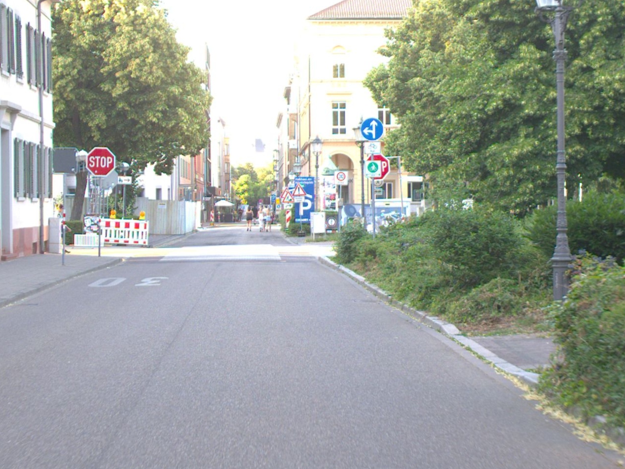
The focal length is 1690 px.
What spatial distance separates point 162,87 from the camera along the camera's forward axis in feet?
237

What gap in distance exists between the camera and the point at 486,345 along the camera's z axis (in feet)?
61.2

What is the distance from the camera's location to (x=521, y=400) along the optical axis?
13554mm

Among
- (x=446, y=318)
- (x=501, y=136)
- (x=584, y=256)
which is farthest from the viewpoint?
(x=501, y=136)

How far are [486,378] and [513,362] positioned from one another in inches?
60.9

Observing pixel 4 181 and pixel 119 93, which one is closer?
pixel 4 181

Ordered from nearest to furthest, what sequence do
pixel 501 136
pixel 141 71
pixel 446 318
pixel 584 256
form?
pixel 584 256, pixel 446 318, pixel 501 136, pixel 141 71

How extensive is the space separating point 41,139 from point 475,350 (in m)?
32.7

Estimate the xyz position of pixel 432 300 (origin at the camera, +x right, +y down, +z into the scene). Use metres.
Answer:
(1.72, 0.94, 24.25)

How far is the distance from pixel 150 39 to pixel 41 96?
20.2 meters

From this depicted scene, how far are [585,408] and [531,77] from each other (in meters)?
30.0

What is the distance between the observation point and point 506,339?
63.2 feet

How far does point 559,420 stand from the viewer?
40.8 ft

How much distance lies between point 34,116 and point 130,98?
76.9 feet

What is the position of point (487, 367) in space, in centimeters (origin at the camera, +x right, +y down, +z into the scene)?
(169, 127, 1639)

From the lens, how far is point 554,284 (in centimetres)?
2180

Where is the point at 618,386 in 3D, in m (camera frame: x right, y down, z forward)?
(2.04, 1.01, 11.33)

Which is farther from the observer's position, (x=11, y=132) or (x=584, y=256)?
(x=11, y=132)

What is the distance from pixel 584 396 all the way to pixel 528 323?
7.43 meters

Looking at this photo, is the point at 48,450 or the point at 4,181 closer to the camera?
the point at 48,450

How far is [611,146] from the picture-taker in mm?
41325

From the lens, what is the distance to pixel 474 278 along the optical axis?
22.2m

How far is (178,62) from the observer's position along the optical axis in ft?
227
